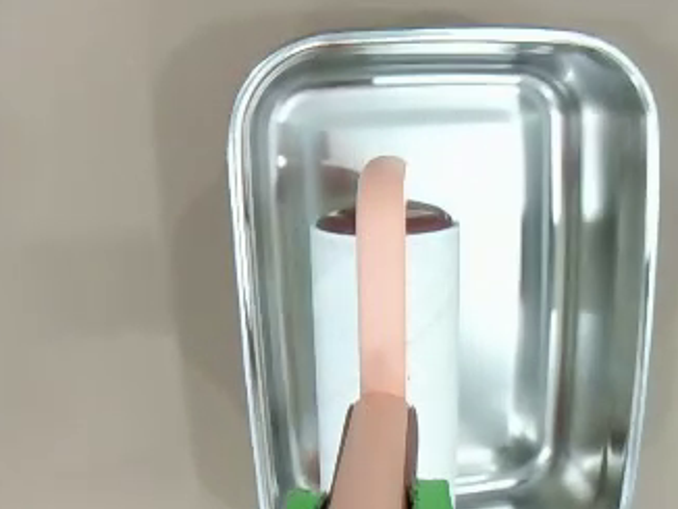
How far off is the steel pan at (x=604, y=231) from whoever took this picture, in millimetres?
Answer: About 246 millimetres.
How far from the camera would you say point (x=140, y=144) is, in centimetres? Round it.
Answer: Depth: 25 centimetres.
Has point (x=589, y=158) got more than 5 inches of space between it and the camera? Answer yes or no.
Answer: yes
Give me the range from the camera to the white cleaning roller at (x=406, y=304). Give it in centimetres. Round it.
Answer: About 19 centimetres.
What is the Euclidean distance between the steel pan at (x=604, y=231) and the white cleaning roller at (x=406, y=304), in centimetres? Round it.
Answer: About 9 centimetres apart.
